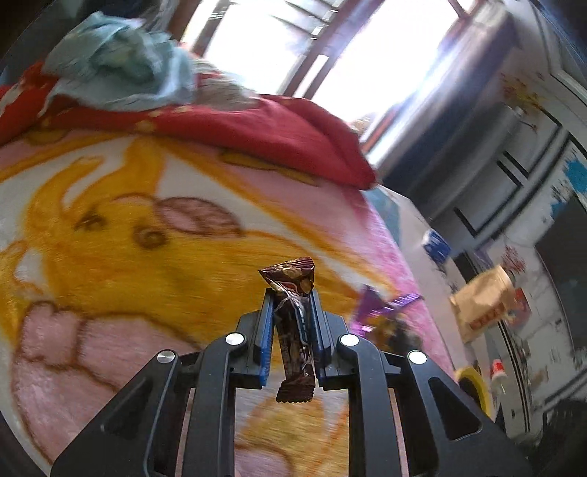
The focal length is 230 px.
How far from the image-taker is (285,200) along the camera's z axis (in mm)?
276

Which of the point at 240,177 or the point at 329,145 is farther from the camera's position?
the point at 329,145

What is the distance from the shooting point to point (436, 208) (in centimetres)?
185.7

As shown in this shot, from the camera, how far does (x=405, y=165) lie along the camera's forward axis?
1.650 m

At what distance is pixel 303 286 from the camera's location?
122 millimetres

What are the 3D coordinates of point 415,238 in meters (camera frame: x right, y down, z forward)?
(0.541, -0.011, 0.887)

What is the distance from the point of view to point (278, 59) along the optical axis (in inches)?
42.34

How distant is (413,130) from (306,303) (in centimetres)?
177.7

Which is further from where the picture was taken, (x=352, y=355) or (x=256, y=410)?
(x=256, y=410)

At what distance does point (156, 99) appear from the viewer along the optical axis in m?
0.206

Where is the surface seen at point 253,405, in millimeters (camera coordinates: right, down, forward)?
(-24, 102, 112)

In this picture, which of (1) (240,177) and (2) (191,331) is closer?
(2) (191,331)

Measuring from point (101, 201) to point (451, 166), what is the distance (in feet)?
7.744

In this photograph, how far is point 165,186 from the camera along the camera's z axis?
0.189 meters

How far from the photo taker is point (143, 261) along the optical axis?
136 millimetres

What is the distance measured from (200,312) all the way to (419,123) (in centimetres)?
181.7

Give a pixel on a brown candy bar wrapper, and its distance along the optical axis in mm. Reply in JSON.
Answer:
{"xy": [295, 330], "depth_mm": 99}

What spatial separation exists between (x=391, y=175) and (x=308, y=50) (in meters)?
1.184
